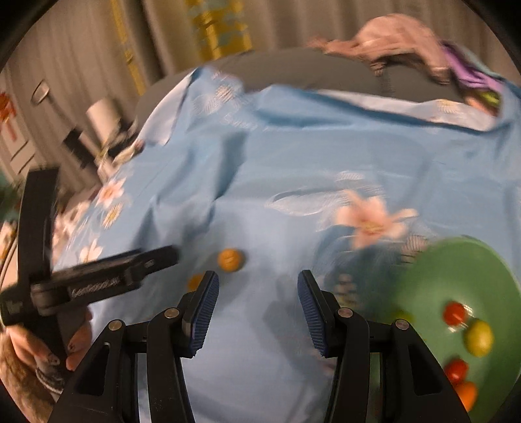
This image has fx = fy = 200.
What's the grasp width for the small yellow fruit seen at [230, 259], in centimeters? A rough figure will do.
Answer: That'd be about 3 cm.
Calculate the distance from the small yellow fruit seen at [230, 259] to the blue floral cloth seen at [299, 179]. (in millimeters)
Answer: The distance is about 164 mm.
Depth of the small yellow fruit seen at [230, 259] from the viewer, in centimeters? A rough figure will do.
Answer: I'd say 22 cm.
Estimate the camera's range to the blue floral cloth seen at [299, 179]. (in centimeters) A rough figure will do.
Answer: It's 30 cm away.
